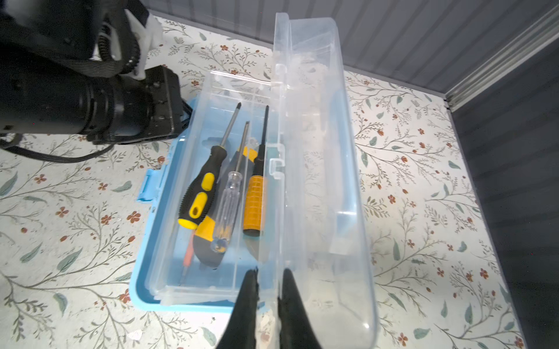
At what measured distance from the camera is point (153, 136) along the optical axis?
0.698 feet

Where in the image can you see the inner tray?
(217, 281)

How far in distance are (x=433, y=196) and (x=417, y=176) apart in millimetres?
49

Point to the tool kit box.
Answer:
(187,307)

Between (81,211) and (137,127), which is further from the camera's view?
(81,211)

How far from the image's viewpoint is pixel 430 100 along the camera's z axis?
53.4cm

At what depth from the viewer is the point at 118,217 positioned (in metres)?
0.287

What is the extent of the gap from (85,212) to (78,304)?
11.1cm

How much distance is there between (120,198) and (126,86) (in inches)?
7.40

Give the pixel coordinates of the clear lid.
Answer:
[320,151]

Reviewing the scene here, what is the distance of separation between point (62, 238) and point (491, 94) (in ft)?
3.028

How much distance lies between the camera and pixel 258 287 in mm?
88

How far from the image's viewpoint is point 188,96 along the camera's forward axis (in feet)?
1.291

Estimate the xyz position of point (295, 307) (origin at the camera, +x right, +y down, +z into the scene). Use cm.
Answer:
(0.9, 4.5, 6.9)

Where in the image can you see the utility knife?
[208, 232]

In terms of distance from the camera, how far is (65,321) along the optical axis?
23.4 cm

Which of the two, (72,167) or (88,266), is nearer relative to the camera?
(88,266)

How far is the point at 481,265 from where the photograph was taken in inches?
14.33

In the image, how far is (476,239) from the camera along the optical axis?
15.15 inches

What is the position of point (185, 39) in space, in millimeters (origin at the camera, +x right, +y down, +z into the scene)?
(-195, -285, 455)

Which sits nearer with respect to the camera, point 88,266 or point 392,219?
point 88,266
